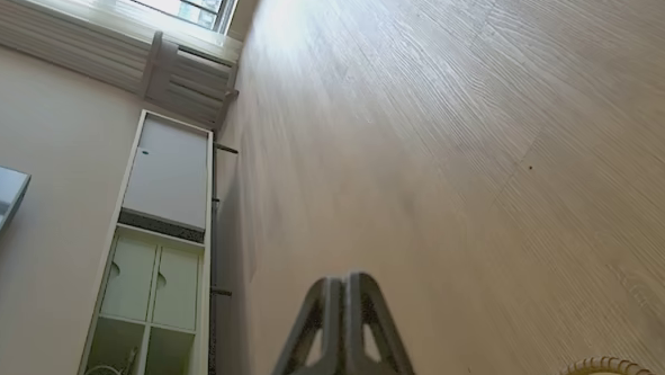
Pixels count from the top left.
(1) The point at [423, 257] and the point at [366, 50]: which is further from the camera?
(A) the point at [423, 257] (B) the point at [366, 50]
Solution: (B) the point at [366, 50]
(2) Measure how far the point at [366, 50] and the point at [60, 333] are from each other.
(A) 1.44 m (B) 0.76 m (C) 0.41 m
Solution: (A) 1.44 m
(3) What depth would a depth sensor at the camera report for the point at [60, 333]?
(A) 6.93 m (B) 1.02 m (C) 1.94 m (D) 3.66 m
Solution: (C) 1.94 m
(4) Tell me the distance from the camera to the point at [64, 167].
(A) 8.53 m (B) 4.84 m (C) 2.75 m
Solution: (C) 2.75 m
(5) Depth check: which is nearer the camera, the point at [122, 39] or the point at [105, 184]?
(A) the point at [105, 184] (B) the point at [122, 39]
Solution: (A) the point at [105, 184]
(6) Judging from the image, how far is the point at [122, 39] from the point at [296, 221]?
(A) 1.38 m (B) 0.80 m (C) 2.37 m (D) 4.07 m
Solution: (C) 2.37 m
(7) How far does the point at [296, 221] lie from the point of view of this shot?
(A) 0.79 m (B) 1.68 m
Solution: (B) 1.68 m
